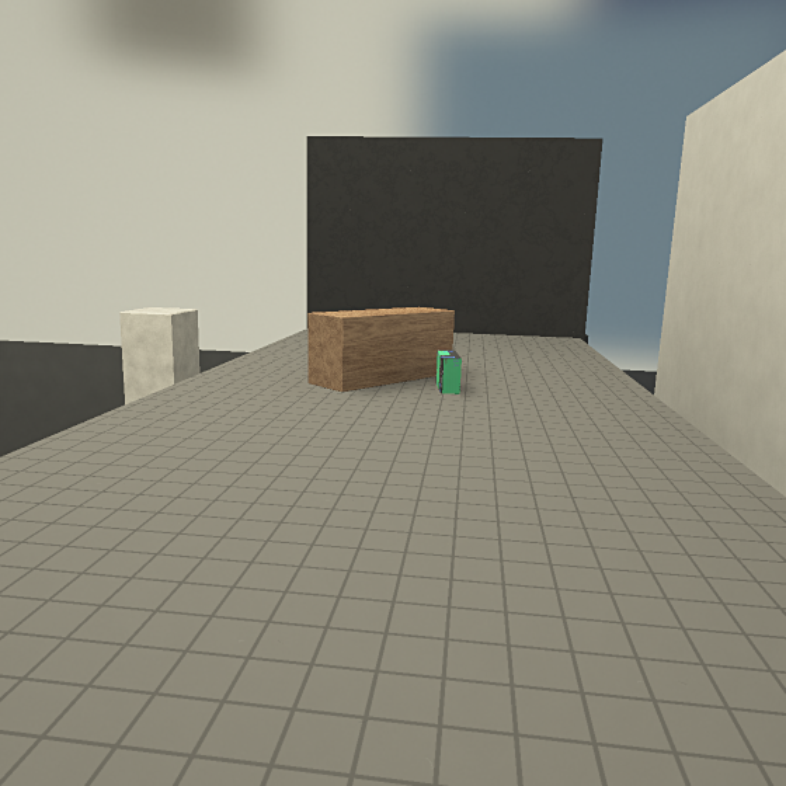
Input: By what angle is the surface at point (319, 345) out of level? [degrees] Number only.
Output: 90
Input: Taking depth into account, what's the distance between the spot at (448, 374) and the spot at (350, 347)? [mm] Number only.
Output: 146
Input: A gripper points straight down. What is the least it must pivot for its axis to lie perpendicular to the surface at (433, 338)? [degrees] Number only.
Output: 90
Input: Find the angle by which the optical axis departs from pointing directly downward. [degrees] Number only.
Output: 78
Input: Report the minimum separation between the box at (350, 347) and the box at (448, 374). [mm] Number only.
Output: 37
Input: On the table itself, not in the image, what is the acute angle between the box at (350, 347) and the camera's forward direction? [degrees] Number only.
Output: 45
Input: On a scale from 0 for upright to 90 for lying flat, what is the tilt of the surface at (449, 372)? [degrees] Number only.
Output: 0
